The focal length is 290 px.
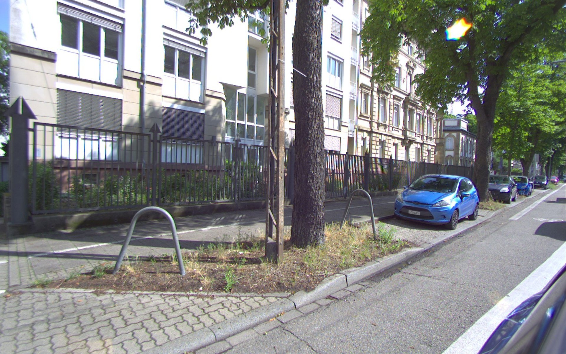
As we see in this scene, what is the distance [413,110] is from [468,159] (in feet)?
82.5

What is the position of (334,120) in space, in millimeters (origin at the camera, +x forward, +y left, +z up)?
(22457, -4245, 3899)

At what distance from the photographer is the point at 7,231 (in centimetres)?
534

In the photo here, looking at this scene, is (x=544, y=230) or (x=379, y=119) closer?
(x=544, y=230)

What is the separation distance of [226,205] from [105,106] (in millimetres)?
7051

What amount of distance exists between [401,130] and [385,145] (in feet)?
13.5

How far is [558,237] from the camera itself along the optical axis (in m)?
7.07

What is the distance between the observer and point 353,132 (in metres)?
24.2

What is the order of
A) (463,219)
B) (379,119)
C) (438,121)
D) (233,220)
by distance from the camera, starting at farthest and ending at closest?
(438,121)
(379,119)
(463,219)
(233,220)

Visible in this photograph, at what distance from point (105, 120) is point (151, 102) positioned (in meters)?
1.96

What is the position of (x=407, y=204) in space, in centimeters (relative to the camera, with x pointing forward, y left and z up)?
(848, -371, -87)

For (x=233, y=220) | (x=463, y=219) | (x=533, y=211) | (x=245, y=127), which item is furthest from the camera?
(x=245, y=127)

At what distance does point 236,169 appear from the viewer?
8.89m

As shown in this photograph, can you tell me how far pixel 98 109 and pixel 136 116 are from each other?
136cm

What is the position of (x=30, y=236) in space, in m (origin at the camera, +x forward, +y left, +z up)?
(5.34, 4.54, -1.10)

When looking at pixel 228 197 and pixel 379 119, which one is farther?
pixel 379 119

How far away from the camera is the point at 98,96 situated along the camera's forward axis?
11432 mm

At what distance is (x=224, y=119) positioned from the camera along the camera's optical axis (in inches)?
626

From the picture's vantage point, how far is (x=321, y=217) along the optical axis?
8.23 metres

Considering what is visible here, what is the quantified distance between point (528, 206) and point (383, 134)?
1421 centimetres

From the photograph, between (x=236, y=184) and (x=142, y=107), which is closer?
(x=236, y=184)

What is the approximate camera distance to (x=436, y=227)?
8195mm

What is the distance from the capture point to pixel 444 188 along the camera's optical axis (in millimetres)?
8986
